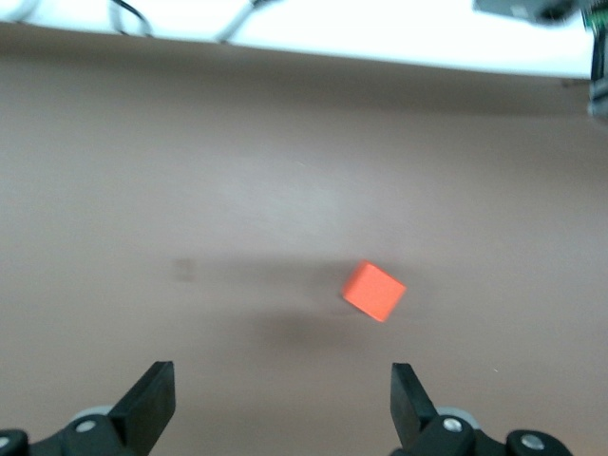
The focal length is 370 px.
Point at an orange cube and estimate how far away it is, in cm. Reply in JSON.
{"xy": [374, 292], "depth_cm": 41.2}
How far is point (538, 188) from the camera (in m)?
0.46
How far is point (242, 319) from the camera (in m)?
0.46
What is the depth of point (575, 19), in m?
0.46
